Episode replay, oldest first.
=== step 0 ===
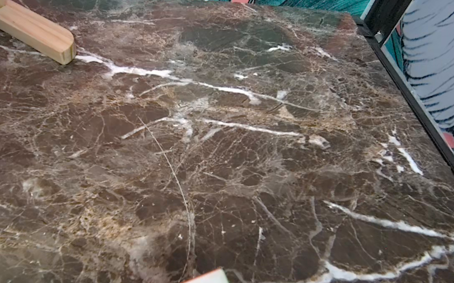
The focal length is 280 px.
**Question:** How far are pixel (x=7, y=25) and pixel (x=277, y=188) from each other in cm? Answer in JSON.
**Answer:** {"answer_cm": 28.9}

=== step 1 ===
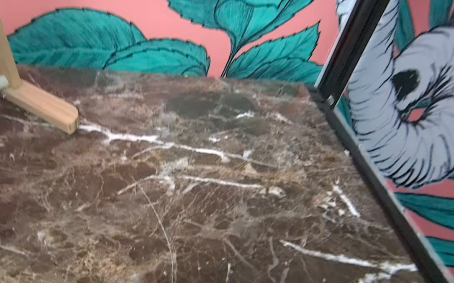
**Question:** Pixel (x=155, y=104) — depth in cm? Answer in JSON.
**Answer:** {"answer_cm": 37.2}

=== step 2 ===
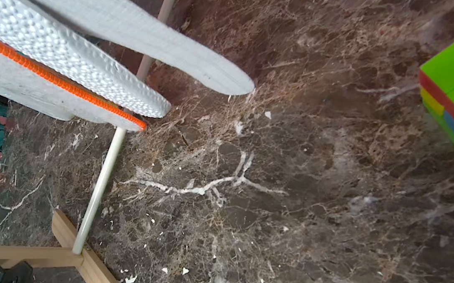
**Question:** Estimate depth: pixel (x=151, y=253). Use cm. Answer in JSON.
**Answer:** {"answer_cm": 30.2}

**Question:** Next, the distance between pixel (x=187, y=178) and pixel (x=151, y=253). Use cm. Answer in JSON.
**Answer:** {"answer_cm": 9.2}

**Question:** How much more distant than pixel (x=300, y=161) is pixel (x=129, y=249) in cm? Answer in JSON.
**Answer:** {"answer_cm": 8.0}

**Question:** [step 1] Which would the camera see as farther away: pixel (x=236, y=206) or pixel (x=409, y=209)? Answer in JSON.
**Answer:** {"answer": "pixel (x=409, y=209)"}

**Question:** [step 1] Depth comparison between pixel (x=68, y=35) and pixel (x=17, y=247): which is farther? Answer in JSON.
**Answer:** {"answer": "pixel (x=68, y=35)"}

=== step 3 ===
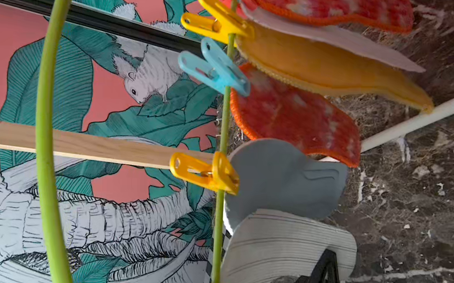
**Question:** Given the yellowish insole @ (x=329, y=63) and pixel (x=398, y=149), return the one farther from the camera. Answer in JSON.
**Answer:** {"answer": "pixel (x=398, y=149)"}

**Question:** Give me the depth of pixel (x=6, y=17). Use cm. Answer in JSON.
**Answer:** {"answer_cm": 61.9}

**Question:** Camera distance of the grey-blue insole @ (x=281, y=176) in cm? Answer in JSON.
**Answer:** {"answer_cm": 25.1}

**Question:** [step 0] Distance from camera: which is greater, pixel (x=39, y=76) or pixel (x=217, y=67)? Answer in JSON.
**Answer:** {"answer": "pixel (x=217, y=67)"}

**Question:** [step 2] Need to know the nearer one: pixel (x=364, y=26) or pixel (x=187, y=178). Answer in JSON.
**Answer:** {"answer": "pixel (x=364, y=26)"}

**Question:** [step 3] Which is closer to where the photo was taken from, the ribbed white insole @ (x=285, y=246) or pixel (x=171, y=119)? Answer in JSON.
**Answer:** {"answer": "ribbed white insole @ (x=285, y=246)"}

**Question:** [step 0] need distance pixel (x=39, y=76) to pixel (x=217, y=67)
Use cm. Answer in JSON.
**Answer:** {"answer_cm": 16.7}

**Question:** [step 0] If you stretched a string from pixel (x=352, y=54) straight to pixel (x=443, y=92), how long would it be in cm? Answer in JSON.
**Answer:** {"answer_cm": 11.7}

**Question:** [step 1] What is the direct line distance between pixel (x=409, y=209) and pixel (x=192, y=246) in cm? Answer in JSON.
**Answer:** {"answer_cm": 29.2}

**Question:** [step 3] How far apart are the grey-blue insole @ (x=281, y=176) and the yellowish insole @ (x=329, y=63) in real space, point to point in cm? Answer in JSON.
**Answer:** {"answer_cm": 9.5}

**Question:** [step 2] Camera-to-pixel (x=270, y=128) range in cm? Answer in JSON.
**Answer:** {"answer_cm": 26.4}

